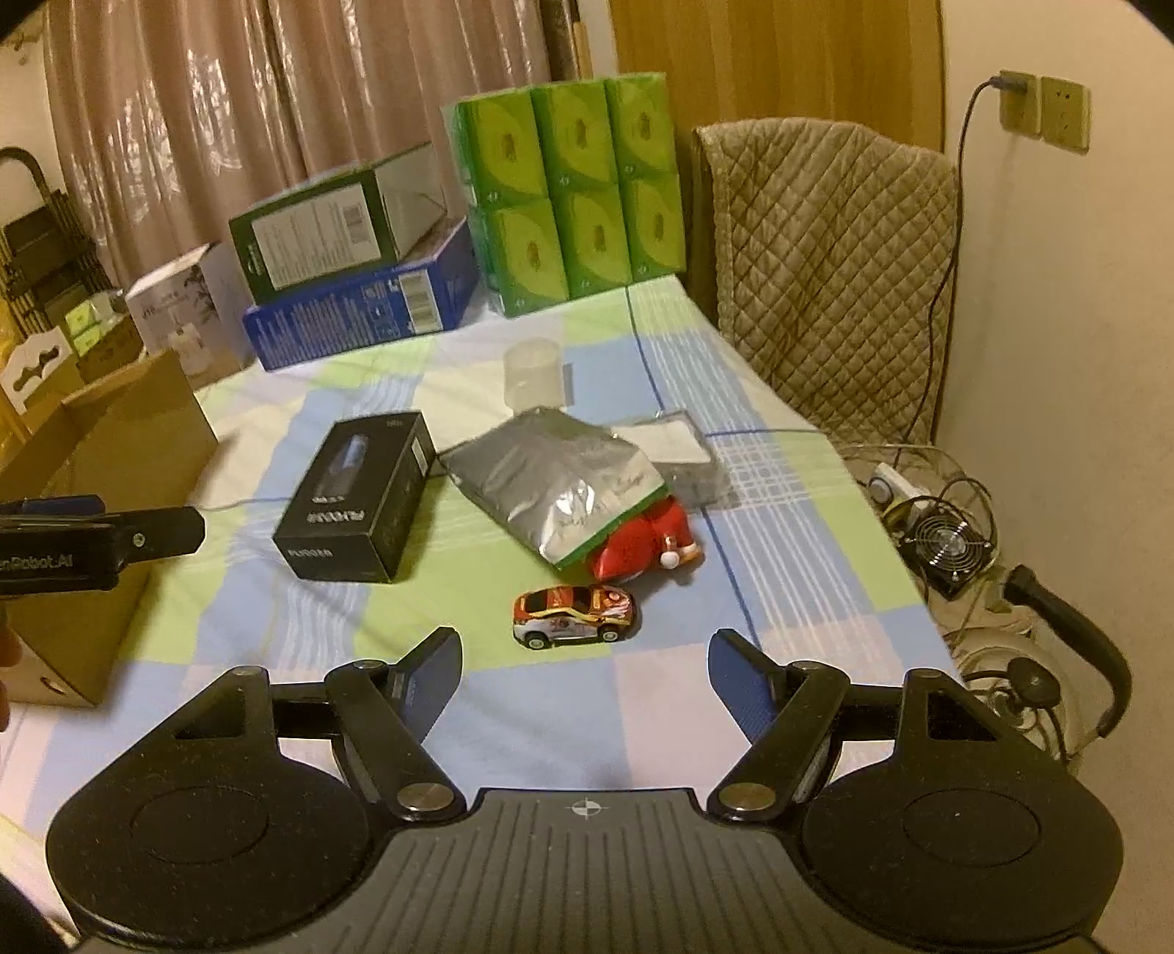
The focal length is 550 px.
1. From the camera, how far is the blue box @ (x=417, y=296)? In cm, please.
About 57.4 centimeters
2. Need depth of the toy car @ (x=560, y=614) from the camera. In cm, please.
About 27.8 centimeters
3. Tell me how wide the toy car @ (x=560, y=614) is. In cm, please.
About 2.9 centimeters
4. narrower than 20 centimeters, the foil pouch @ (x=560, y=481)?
Yes
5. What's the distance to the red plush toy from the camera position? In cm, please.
About 30.0 centimeters
